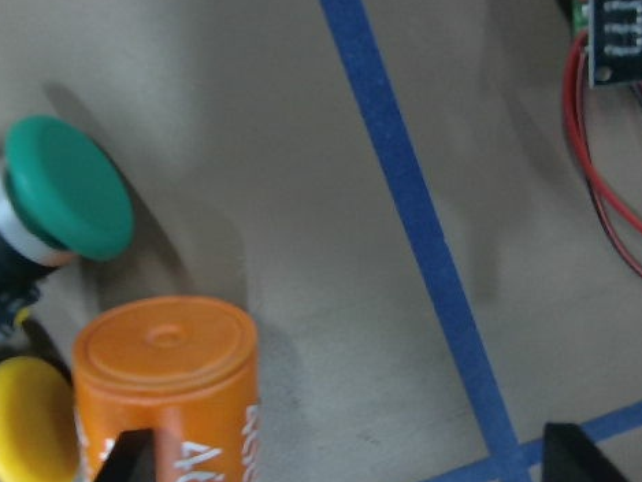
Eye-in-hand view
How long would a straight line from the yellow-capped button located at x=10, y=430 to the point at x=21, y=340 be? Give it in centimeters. 3.2
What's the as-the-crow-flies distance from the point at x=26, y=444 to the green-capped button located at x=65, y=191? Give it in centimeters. 7.0
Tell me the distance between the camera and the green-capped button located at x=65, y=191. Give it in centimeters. 14.3
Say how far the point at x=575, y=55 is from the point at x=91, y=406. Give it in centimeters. 14.8
